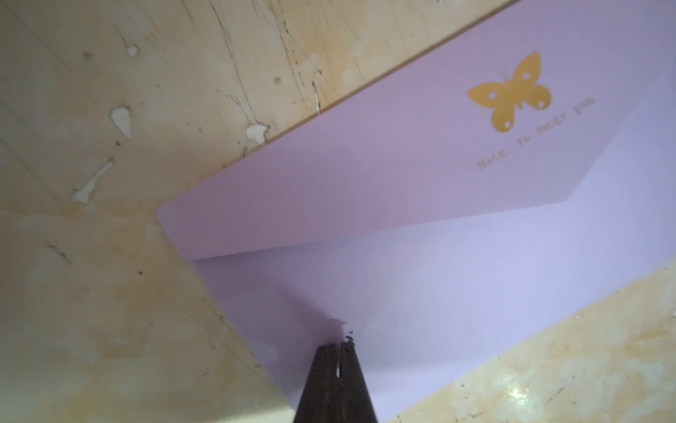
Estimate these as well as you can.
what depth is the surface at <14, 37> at 6.1 centimetres
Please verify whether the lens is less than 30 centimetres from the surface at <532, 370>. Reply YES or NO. YES
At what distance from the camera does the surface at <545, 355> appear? 11.9 centimetres
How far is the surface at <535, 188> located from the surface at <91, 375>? 15.7 centimetres
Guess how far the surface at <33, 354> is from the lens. 7.7 centimetres
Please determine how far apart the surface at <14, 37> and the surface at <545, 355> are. 20.2 centimetres
